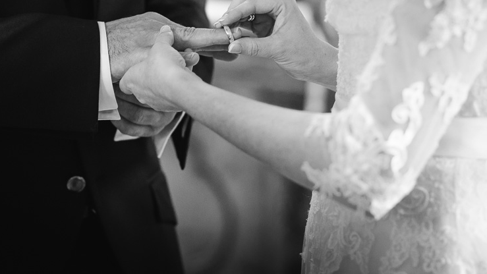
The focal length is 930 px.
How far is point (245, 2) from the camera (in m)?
1.160
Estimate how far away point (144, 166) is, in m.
1.267
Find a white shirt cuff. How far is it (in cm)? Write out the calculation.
Location: (105, 81)
Edge pixels: (101, 22), (109, 119)
Size in the image = √((109 - 101)² + (119 - 22)²) = 97 px
Real size ≈ 12.0 cm
Distance from the camera = focal length × real size / size in the image = 930 × 12.0 / 97 = 115.1 cm
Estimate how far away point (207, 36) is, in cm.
115.7
